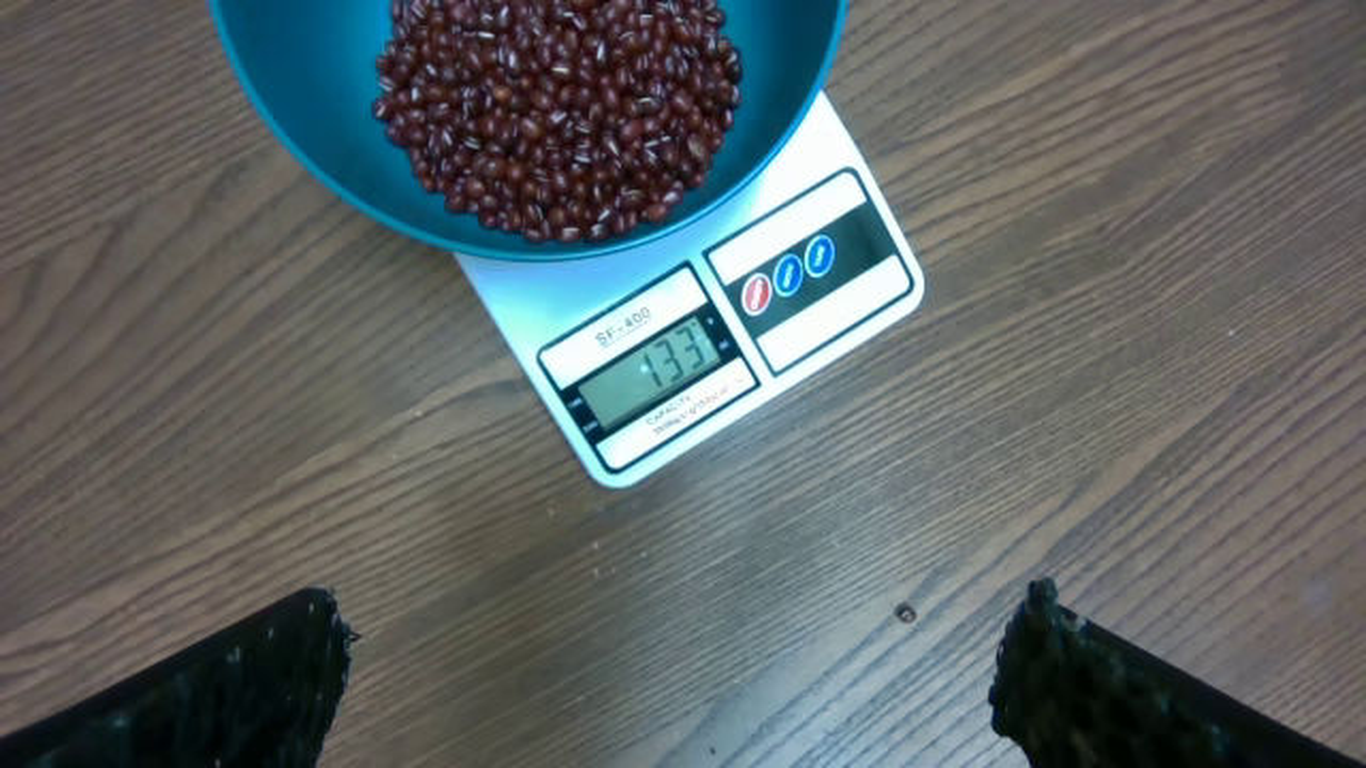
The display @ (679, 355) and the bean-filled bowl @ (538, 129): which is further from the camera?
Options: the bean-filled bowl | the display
the display
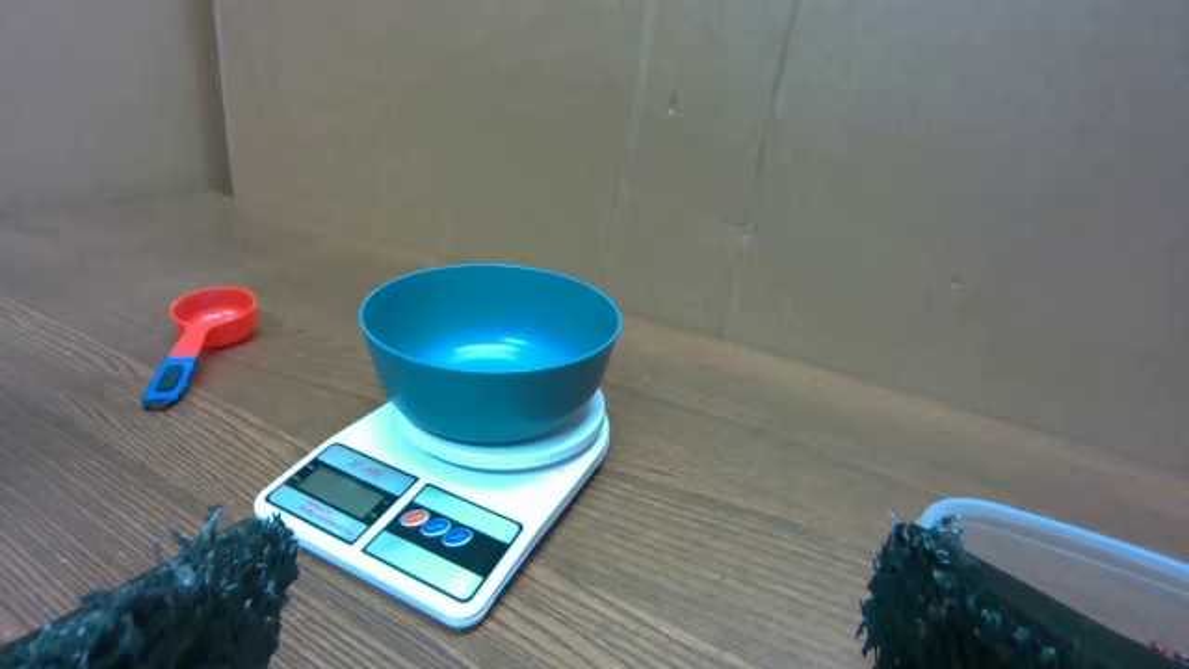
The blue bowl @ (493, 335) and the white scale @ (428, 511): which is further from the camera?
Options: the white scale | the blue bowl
the blue bowl
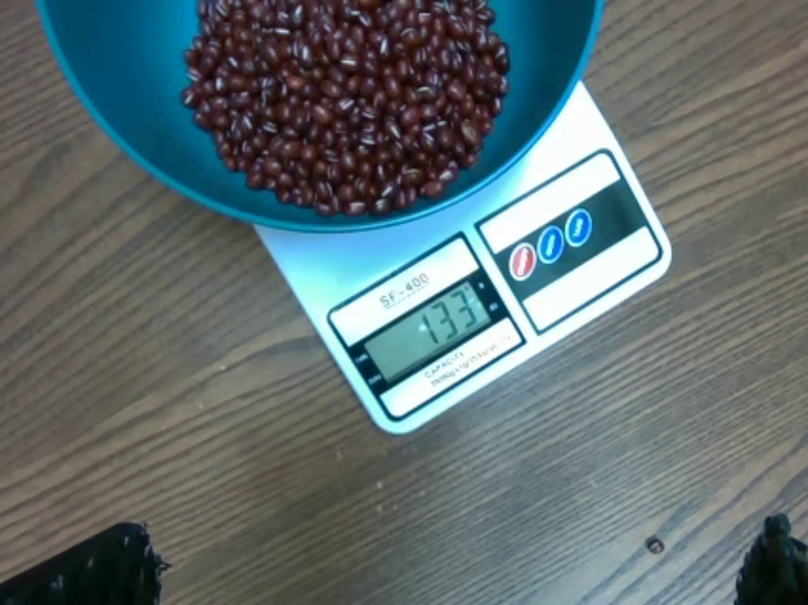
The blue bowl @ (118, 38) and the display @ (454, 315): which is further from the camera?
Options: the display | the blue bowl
the display
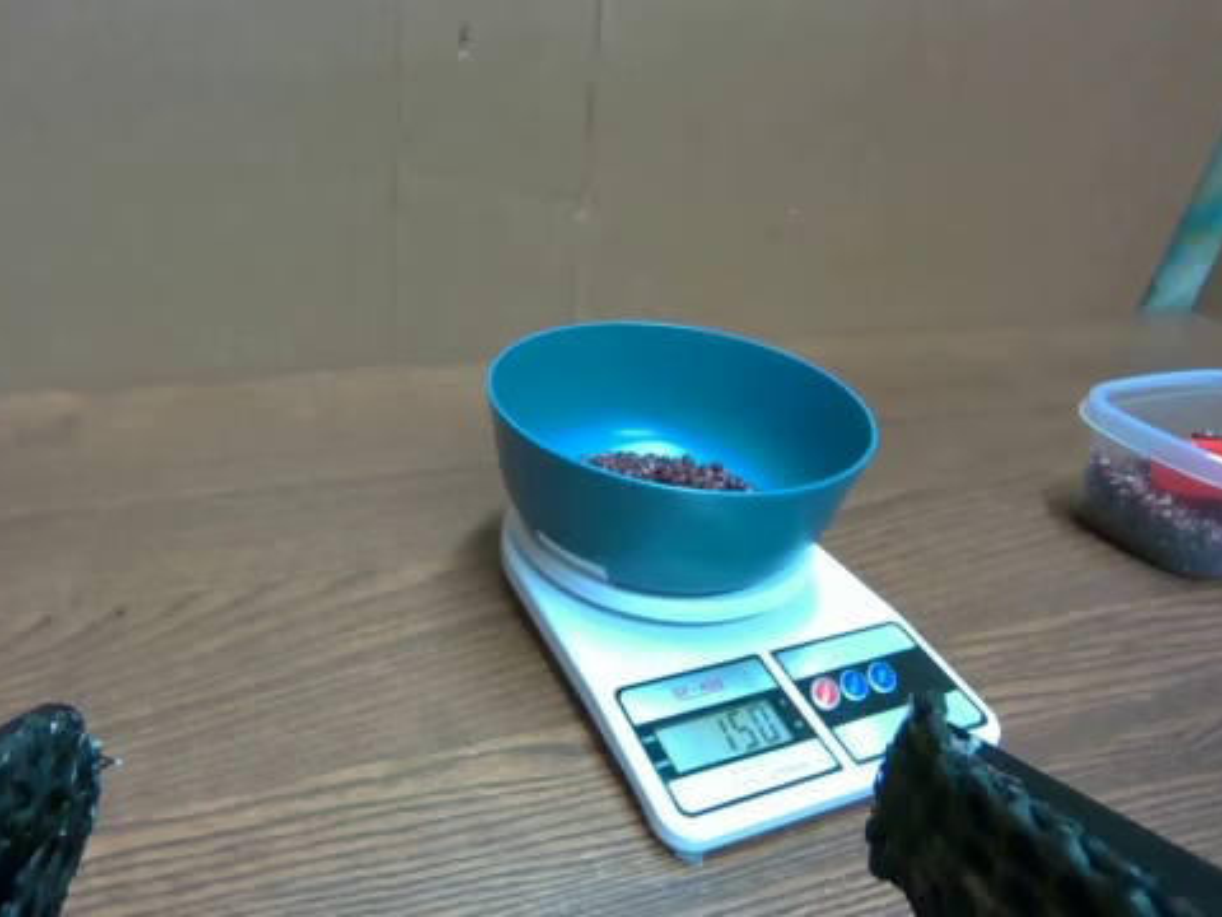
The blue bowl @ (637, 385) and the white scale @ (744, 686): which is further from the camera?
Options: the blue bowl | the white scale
the blue bowl
